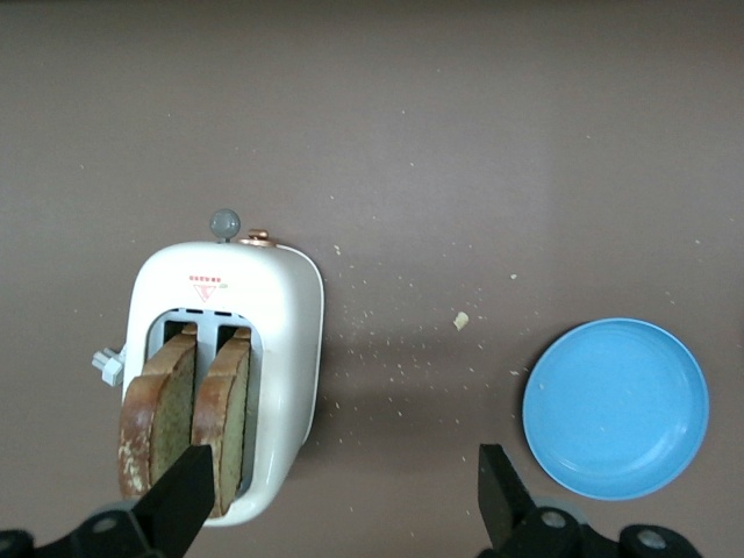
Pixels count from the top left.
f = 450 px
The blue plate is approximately 19.6 cm in width.
